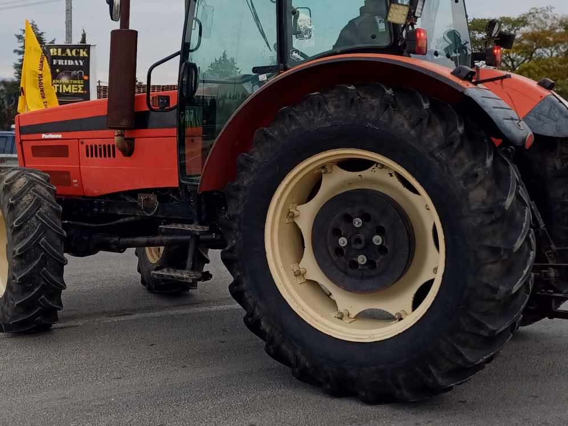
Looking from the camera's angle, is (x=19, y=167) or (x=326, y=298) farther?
(x=19, y=167)

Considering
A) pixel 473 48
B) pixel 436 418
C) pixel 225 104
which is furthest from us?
pixel 473 48

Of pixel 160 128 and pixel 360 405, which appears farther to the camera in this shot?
pixel 160 128

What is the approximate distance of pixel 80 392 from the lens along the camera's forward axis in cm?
442

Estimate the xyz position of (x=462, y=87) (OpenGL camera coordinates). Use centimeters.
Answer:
(79, 56, -394)

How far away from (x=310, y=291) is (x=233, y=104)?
1.17m

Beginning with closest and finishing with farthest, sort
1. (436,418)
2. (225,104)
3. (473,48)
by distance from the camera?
1. (436,418)
2. (225,104)
3. (473,48)

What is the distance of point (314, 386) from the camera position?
444 centimetres

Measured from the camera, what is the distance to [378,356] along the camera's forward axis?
406 centimetres

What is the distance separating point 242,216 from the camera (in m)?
4.36

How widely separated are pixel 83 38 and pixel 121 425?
2060 centimetres

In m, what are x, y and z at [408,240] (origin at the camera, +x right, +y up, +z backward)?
(0.58, -0.13, -4.17)

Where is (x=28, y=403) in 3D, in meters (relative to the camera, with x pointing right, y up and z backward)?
(-1.26, -0.94, -4.23)

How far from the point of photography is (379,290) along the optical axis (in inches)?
167

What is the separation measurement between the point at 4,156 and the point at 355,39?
14.2 m

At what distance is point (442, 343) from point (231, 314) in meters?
2.66

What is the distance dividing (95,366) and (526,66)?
25.9 metres

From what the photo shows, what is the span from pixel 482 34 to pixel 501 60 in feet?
0.72

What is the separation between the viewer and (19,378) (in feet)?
15.3

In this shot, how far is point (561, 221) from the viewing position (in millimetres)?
5142

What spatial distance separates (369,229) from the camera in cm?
423

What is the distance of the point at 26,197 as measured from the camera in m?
5.41

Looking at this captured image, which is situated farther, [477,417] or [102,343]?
[102,343]
